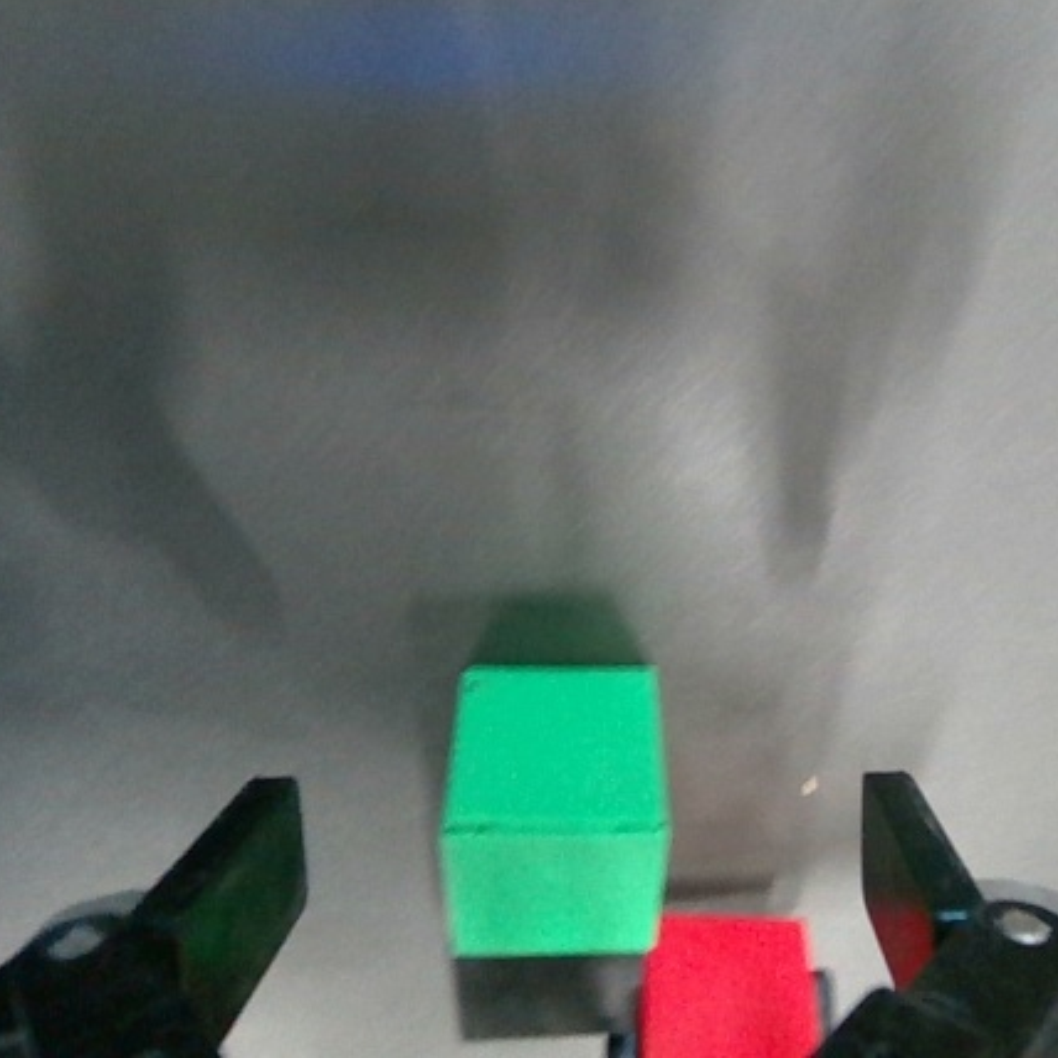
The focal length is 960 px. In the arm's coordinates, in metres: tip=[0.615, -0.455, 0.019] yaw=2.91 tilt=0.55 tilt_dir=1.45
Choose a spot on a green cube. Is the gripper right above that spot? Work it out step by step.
Green cube: at (557, 812)
Where the gripper would land: (585, 837)
Offset right in the image ≈ -0.004 m
Offset up in the image ≈ 0.020 m
Image right, in the arm's axes = (cos(yaw), sin(yaw)) = (cos(2.91), sin(2.91)) = (-0.973, 0.230)
Image up, in the arm's axes = (-sin(yaw), cos(yaw)) = (-0.230, -0.973)
Move = offset right × image right + offset up × image up = -0.004 × (-0.973, 0.230) + 0.020 × (-0.230, -0.973) = (-0.001, -0.020) m
Target = tip + move = (0.615, -0.455) + (-0.001, -0.020) = (0.614, -0.475) m
Distance to move = √((-0.001)² + (-0.020)²) = 0.02002 m
Lined up (within 0.02 m)? 0.02002 ≥ 0.02, so no
